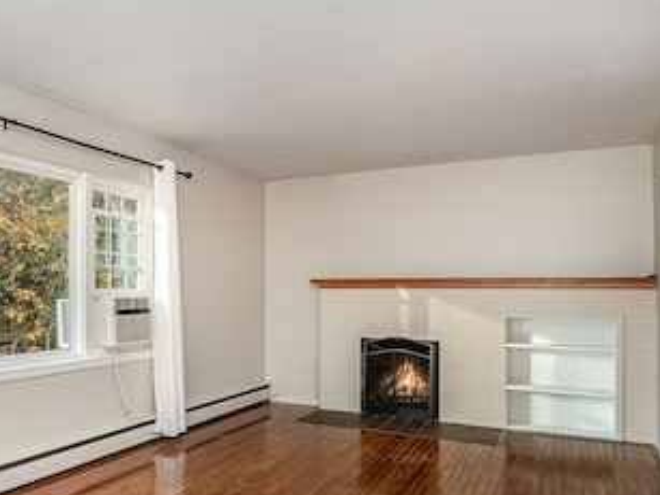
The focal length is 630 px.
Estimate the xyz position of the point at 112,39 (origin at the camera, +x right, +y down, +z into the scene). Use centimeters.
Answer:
(-122, -115, 342)

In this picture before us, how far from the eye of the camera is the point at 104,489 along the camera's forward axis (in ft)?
12.8

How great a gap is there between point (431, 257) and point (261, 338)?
7.17 feet

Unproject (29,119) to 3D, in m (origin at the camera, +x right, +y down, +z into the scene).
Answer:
(-2.11, -0.90, 4.17)

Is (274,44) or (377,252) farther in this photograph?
(377,252)

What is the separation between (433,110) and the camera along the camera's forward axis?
16.6ft

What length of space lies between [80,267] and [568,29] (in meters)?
3.57

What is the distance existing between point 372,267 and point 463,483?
3.18 meters

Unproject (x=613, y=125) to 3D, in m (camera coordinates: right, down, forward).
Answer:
(2.27, -0.98, 5.76)

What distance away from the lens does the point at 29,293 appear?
13.9 feet

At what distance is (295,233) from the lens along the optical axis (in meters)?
7.65

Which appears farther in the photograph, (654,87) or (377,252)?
(377,252)

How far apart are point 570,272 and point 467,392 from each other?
1.53 meters

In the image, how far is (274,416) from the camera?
21.6ft

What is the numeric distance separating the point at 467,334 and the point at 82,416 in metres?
3.88

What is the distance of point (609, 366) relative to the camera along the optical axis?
630cm

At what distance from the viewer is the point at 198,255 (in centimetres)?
623

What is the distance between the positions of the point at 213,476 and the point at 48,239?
214 cm

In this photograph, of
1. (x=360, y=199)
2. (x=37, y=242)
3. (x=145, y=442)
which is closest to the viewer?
(x=37, y=242)

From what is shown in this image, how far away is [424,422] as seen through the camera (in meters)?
6.49

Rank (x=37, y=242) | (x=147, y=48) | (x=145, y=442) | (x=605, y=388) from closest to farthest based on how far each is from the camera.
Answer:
(x=147, y=48) → (x=37, y=242) → (x=145, y=442) → (x=605, y=388)

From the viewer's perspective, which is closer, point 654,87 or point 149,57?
point 149,57

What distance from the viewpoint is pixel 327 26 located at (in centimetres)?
343
